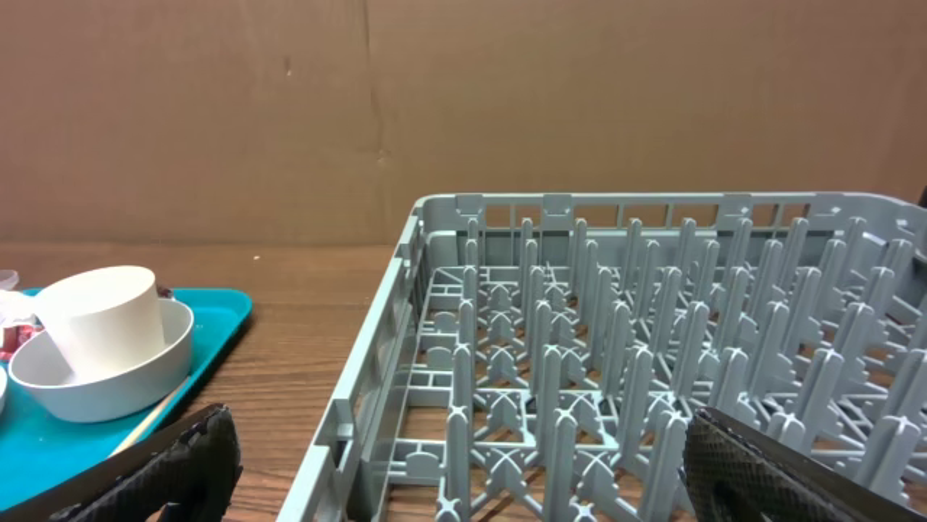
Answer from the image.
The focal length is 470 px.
can u tell if the cup is left or right of gripper
Options: left | right
left

Estimate the camera's range to the cup.
Options: 61 cm | 17 cm | 116 cm | 33 cm
33 cm

